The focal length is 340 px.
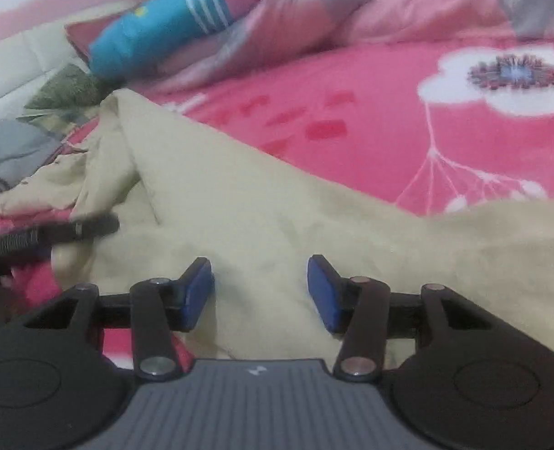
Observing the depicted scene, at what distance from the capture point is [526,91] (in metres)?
0.288

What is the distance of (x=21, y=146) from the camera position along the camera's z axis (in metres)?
0.614

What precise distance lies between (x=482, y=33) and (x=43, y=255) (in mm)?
622

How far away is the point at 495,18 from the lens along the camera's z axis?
1.243 ft

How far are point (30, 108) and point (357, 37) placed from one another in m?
0.972

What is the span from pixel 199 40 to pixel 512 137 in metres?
0.648

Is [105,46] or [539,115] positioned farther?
[105,46]

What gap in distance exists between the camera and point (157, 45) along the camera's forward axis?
0.661 meters

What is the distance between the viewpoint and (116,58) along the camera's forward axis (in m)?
0.713

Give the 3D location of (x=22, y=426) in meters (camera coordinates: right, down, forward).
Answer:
(-0.039, 0.034, 0.036)

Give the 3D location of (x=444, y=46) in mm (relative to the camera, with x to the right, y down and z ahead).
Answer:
(280, -281, 452)

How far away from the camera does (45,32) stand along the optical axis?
2.889 feet

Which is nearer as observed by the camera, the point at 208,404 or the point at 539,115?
the point at 208,404

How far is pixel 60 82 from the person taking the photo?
852 mm

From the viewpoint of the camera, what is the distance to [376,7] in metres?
0.534

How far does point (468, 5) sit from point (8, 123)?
1036mm

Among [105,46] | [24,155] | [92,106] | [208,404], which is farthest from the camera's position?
[92,106]

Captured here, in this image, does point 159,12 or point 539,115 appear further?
point 159,12

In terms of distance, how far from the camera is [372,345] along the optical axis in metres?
0.067

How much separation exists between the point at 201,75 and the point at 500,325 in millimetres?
718

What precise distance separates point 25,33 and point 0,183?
2.397 ft

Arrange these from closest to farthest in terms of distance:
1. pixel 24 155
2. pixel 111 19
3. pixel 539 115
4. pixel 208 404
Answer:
pixel 208 404
pixel 539 115
pixel 24 155
pixel 111 19

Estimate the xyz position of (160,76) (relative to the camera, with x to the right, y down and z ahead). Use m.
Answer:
(-0.292, -0.369, 0.764)
